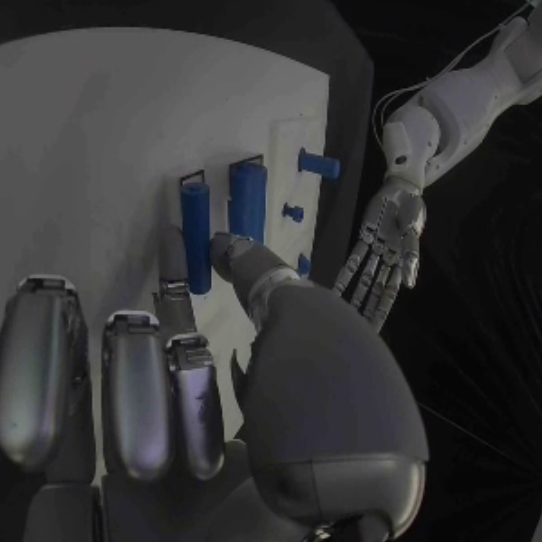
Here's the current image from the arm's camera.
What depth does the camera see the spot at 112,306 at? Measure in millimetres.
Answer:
~114 millimetres.
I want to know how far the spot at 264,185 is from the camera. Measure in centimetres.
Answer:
~16.5 centimetres.
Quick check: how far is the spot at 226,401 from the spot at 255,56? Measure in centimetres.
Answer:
~28.5 centimetres.
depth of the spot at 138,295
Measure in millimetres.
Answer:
~129 millimetres.
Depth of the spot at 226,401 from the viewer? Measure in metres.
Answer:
~0.268 metres.
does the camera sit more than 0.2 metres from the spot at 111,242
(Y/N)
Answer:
N.
